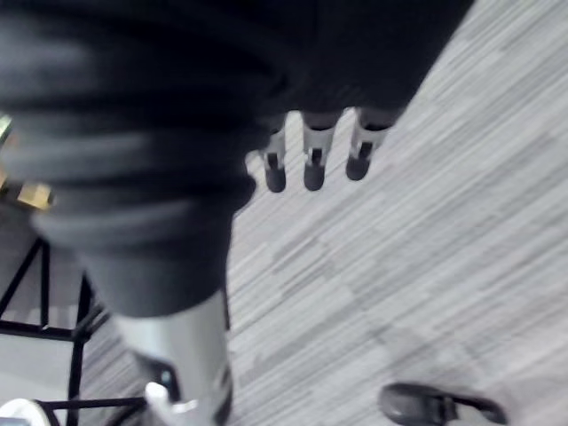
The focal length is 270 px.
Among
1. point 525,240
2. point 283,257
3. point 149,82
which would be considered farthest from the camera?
point 283,257

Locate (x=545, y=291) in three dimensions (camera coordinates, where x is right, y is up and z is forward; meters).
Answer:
(0.461, -0.117, 0.453)

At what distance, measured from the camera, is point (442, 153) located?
2.063 ft

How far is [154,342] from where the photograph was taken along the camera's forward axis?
0.067 meters

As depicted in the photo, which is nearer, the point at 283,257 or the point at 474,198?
the point at 474,198

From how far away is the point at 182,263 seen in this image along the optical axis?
0.064m

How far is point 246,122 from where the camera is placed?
63 millimetres

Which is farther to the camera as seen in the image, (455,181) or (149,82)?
(455,181)

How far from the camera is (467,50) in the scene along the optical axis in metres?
0.680

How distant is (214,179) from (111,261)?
30 millimetres

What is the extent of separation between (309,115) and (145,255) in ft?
0.288

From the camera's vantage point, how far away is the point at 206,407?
77 mm

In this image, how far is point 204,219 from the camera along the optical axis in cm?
6.1

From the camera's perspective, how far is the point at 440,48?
6.9 cm

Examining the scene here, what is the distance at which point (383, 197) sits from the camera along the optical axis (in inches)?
26.42

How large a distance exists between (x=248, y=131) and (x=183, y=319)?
49mm

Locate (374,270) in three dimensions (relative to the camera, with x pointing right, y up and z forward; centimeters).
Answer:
(22.8, -10.9, 62.3)

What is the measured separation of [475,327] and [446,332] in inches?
1.91

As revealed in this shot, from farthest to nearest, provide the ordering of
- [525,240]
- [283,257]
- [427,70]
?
1. [283,257]
2. [525,240]
3. [427,70]

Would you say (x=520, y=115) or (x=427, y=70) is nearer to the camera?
(x=427, y=70)

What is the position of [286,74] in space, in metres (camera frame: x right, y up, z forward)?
(0.002, 0.034, 0.061)

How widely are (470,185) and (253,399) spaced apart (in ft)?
2.368

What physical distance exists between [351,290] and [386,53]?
0.624 meters
